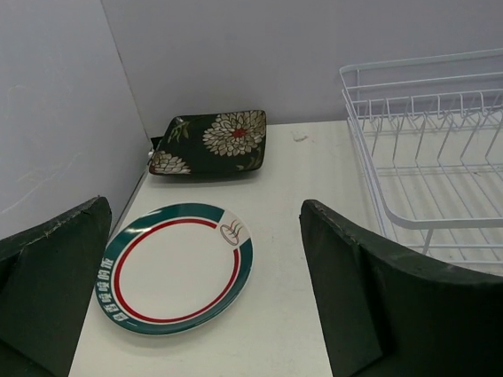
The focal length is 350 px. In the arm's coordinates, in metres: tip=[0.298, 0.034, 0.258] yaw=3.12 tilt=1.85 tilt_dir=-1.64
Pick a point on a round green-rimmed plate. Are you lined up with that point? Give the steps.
Round green-rimmed plate: pixel (174, 270)
Going straight down, the gripper lands: below the picture
Error right in the picture: about -0.088 m
Error up in the picture: about 0.171 m
Picture right, in the arm's axes = (cos(yaw), sin(yaw)) = (cos(3.12), sin(3.12)) = (-1.000, 0.022)
Picture up, in the arm's axes = (-sin(yaw), cos(yaw)) = (-0.022, -1.000)
Move = error right * picture right + error up * picture up = -0.088 * (-1.000, 0.022) + 0.171 * (-0.022, -1.000) = (0.084, -0.173) m
Target = tip + move = (0.298, 0.034) + (0.084, -0.173) = (0.382, -0.139) m
Distance to move = sqrt(0.084^2 + (-0.173)^2) = 0.192 m
Lined up (within 0.02 m)? 0.192 >= 0.02, so no
